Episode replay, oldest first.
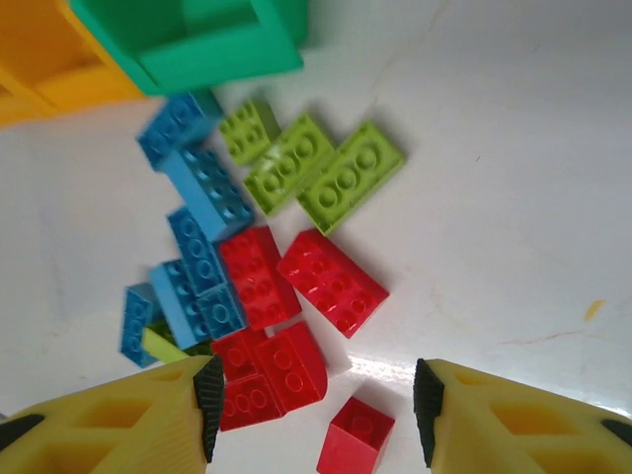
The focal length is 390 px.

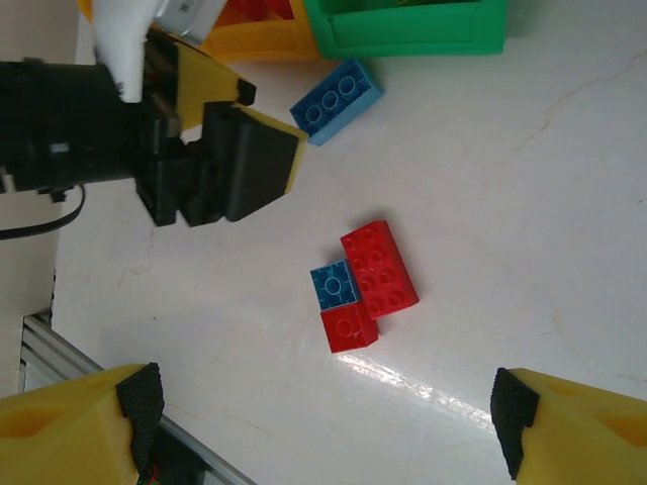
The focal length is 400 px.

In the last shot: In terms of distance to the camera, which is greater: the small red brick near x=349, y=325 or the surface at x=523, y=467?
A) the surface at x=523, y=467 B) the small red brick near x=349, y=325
B
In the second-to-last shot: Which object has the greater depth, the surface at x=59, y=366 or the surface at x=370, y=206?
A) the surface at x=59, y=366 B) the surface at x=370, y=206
A
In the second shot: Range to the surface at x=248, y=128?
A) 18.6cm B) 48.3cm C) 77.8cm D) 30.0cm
A
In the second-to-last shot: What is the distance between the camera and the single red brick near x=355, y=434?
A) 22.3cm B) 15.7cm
A
